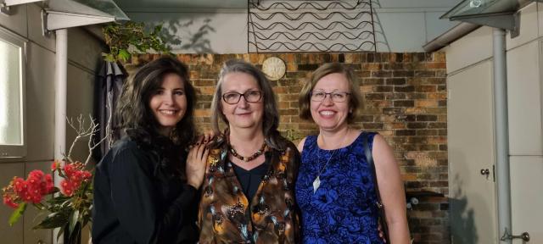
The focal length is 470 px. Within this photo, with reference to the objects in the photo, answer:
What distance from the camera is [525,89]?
3.39m

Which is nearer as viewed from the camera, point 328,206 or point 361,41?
point 328,206

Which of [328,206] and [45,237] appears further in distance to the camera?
[45,237]

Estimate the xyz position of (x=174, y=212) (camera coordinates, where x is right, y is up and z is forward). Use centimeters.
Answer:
(-32, -30, 156)

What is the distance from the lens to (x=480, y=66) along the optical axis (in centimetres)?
408

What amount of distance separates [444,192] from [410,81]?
121cm

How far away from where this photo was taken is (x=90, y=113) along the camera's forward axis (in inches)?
178

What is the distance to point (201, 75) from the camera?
4770 millimetres

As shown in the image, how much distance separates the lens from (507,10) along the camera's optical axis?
3477 millimetres

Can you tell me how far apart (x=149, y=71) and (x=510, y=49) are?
2.99 meters

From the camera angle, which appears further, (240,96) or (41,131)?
(41,131)

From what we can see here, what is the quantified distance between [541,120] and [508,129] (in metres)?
0.44

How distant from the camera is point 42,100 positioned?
363cm

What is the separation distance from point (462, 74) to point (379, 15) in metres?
1.15

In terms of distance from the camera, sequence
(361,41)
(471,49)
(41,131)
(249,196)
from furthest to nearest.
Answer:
(361,41)
(471,49)
(41,131)
(249,196)

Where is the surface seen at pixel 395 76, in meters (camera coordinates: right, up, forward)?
(1.28, 0.47, 4.82)

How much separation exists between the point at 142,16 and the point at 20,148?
7.40ft

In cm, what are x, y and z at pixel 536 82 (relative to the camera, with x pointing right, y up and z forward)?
(184, 27, 325)

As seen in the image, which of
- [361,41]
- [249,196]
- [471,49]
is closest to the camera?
[249,196]

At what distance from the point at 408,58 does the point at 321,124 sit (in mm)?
3255

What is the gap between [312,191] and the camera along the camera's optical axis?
6.01 ft

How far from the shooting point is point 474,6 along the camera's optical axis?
3.36 m

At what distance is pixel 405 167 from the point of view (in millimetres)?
4809
